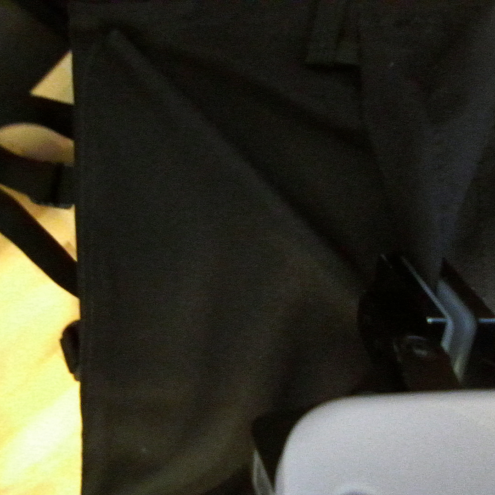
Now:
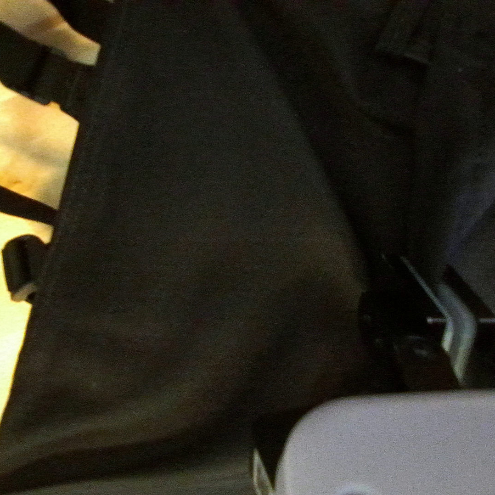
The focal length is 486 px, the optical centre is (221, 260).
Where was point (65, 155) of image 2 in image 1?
hidden
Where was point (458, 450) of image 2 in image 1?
on the gripper
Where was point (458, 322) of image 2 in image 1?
on the gripper
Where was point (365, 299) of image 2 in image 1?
on the gripper
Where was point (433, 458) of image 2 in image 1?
on the gripper
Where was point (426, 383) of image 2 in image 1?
on the gripper
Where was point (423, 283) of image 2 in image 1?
on the gripper
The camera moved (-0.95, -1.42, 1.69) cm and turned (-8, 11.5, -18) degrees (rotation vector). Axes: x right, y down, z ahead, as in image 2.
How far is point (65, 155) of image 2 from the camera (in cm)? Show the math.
Match in image 1: hidden, so can't triangulate
Depth ≈ 31.5 cm
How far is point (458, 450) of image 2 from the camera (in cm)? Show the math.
Match in image 1: it moves with the camera, so can't triangulate
Depth ≈ 7.2 cm
